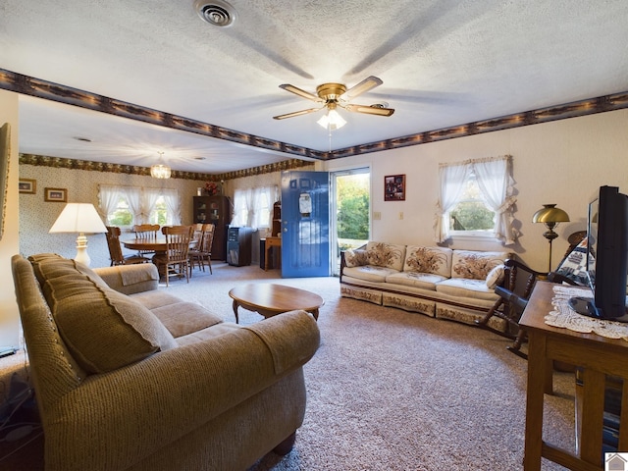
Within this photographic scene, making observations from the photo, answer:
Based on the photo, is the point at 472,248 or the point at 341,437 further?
the point at 472,248

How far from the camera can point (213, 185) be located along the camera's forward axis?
303 inches

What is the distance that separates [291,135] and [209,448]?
394 centimetres

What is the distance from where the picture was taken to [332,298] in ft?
13.5

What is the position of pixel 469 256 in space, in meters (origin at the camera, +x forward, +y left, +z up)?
(3.56, -1.90, -0.26)

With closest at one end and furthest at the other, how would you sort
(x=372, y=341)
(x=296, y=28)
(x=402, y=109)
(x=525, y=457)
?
(x=525, y=457), (x=296, y=28), (x=372, y=341), (x=402, y=109)

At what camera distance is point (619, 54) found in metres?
2.15

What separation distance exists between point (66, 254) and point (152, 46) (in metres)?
5.78

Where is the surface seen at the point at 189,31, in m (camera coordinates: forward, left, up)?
(1.89, 0.81, 1.32)

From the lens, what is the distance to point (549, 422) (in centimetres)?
168

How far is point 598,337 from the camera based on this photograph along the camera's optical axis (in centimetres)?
103

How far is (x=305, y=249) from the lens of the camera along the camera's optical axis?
544 cm

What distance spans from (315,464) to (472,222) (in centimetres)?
356

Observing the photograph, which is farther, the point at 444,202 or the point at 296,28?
the point at 444,202

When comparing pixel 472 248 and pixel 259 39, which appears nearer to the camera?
pixel 259 39

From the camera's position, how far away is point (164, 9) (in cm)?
169

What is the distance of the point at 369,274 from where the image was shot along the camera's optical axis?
3850 millimetres

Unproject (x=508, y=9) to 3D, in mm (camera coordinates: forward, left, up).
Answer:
(1691, -1132, 1314)

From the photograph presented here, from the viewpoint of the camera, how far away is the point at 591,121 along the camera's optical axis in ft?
9.95

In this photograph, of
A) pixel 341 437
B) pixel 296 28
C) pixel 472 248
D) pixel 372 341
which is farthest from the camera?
pixel 472 248

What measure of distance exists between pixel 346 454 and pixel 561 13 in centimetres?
274

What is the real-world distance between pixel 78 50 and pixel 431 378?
137 inches

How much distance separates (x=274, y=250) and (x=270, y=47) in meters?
4.73
